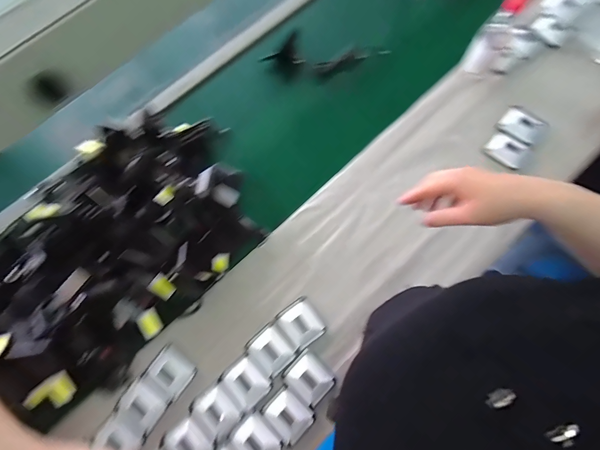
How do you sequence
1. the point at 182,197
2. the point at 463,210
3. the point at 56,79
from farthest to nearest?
the point at 182,197 > the point at 463,210 > the point at 56,79

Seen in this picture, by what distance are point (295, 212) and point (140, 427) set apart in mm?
486

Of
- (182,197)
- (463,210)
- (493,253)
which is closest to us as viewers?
(463,210)

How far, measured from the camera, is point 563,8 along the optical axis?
772mm

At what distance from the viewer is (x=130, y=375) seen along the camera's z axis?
0.601 meters

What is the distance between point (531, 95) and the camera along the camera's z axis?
0.750 meters

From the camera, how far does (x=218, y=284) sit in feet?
2.067

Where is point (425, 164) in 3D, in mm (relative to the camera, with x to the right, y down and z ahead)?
(273, -133, 714)

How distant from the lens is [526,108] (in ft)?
2.413

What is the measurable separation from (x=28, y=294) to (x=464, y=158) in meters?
0.918

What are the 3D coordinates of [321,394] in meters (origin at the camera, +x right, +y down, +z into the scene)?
(0.038, 0.299, 0.576)

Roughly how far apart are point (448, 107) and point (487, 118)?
95 mm

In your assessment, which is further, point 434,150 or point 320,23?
point 320,23

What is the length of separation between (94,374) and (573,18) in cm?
128.0

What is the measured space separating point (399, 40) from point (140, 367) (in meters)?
1.077

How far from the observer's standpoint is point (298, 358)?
0.602 meters

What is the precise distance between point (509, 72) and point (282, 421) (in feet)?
2.920

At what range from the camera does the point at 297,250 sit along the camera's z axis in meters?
0.654

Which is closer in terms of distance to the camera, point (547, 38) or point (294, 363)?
point (294, 363)

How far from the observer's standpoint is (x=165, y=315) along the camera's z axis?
628 millimetres

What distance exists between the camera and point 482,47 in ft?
2.367

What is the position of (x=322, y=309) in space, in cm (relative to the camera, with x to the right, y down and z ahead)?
(4.3, 16.3, 62.8)

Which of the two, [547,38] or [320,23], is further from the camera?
[320,23]
